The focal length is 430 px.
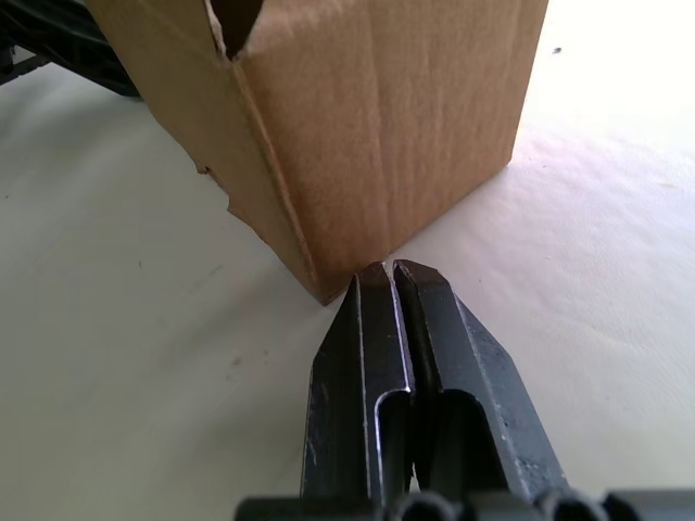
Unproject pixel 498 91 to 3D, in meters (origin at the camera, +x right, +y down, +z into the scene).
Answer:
(0.033, -0.037, 0.093)

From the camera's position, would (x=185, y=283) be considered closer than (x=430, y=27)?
No

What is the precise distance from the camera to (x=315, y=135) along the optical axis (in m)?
0.069

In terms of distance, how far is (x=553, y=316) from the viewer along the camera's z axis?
0.095 m

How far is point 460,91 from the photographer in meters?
0.085

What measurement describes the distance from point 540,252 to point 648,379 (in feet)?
0.115

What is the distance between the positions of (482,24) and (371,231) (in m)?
0.045

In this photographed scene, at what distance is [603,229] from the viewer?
0.105 metres

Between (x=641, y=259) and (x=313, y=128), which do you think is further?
(x=641, y=259)

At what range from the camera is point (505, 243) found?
10.8cm

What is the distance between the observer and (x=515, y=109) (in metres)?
0.100

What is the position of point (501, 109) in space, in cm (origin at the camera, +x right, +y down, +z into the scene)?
(3.5, -3.5, 9.7)

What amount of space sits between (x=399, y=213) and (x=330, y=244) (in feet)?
0.064

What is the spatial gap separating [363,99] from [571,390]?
0.069 metres

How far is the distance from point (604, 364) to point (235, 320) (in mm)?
84

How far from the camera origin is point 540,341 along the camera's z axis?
3.63 inches

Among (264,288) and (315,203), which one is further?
(264,288)

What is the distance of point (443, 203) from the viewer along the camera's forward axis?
110mm

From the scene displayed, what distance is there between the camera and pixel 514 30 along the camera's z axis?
85 mm

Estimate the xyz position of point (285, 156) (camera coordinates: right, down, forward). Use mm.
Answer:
(-10, -16, 67)

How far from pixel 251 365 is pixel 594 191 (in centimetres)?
9.8
